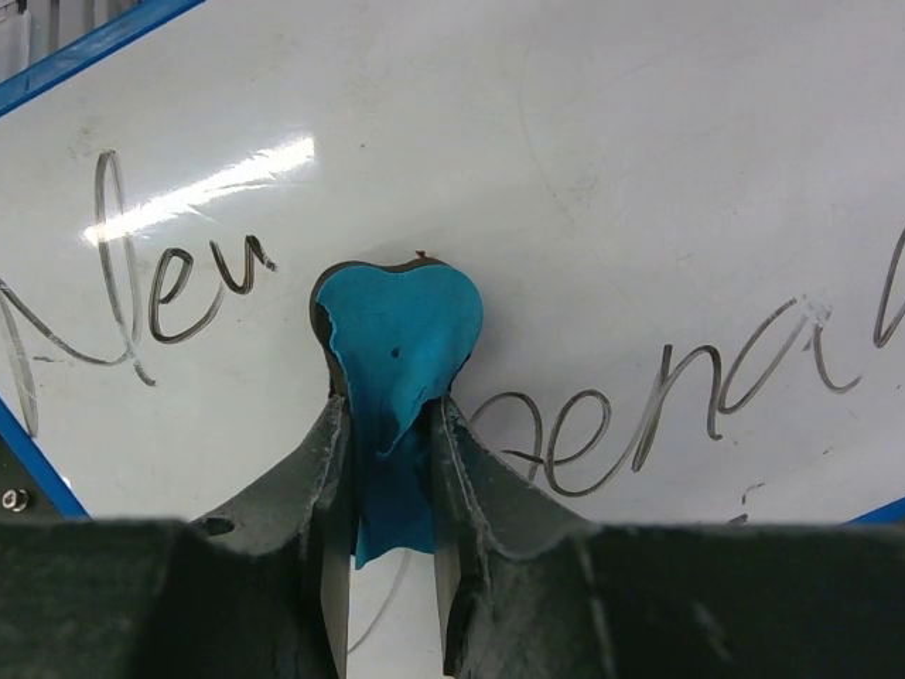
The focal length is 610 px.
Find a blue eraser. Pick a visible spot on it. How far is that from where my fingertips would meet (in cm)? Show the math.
Where the fingertips would meet: pixel (394, 410), depth ~ 15.0 cm
Blue eraser: pixel (406, 314), depth ~ 13.3 cm
Forward = object depth - fingertip depth = 13.3 - 15.0 = -1.7 cm
Right of the fingertips ~ 0.3 cm
Down from the fingertips ~ -2.3 cm
Distance = sqrt(forward**2 + right**2 + down**2) = sqrt((-1.7)**2 + 0.3**2 + (-2.3)**2) = 2.9 cm
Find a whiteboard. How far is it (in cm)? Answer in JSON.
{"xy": [689, 170], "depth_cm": 15.0}
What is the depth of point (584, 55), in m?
0.14
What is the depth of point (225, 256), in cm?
14.9
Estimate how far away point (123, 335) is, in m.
0.15
